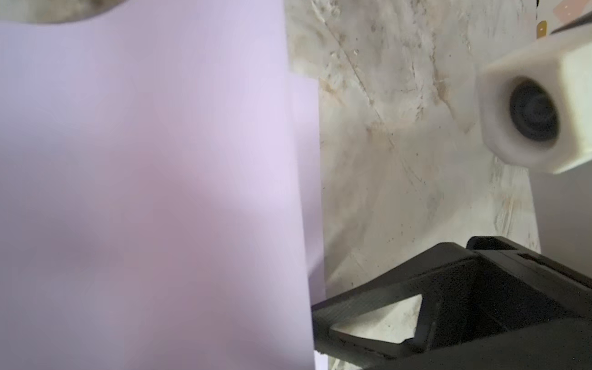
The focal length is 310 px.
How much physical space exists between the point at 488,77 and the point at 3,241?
14.7 cm

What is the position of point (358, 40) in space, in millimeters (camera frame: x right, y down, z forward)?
(29, -69, 183)

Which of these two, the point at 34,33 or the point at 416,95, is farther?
the point at 416,95

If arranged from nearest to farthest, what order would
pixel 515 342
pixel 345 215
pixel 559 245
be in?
pixel 515 342 → pixel 559 245 → pixel 345 215

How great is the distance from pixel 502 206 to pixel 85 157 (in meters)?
0.389

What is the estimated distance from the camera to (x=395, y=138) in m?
0.209

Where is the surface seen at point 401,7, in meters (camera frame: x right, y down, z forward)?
(0.059, -0.097, 0.218)

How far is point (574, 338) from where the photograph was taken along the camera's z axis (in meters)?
0.096

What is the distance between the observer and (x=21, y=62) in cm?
7.2

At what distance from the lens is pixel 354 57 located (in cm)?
18.0

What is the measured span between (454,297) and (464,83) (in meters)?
0.197

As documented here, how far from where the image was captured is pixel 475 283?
0.143 metres

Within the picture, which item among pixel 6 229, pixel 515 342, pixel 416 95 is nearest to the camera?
pixel 6 229

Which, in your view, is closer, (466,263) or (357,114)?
(466,263)

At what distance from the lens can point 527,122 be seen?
11.2 cm

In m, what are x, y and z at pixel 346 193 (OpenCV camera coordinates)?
(0.024, 0.005, 0.169)

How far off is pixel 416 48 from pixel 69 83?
0.209 metres

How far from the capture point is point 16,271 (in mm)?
66

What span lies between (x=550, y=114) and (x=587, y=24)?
0.020 meters

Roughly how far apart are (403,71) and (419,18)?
0.040 metres

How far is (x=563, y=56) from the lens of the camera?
0.307ft

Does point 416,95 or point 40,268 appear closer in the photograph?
point 40,268

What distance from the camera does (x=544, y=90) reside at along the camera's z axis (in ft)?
0.326
